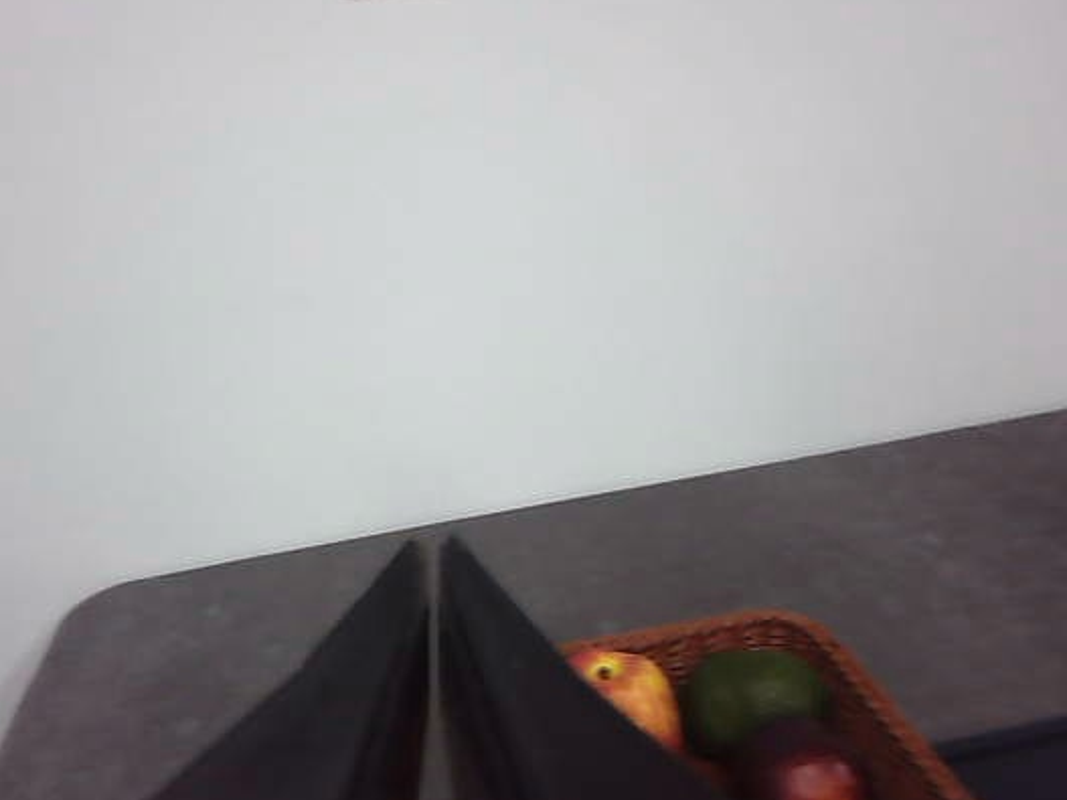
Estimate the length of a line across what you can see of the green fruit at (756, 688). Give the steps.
Actual span: about 7.2 cm
Endpoints: (685, 717), (810, 667)
Span in pixels = sqrt((810 - 685)^2 + (717 - 667)^2) = 135 px
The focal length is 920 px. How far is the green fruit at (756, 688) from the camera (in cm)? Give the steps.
Distance from the camera = focal length * actual span / span in pixels = 920 * 7.2 / 135 = 49.1 cm
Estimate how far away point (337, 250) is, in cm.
76.3
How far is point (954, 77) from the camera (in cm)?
79.7
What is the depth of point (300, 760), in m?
0.074
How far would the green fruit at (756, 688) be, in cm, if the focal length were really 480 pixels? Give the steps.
Distance from the camera = focal length * actual span / span in pixels = 480 * 7.2 / 135 = 25.6 cm
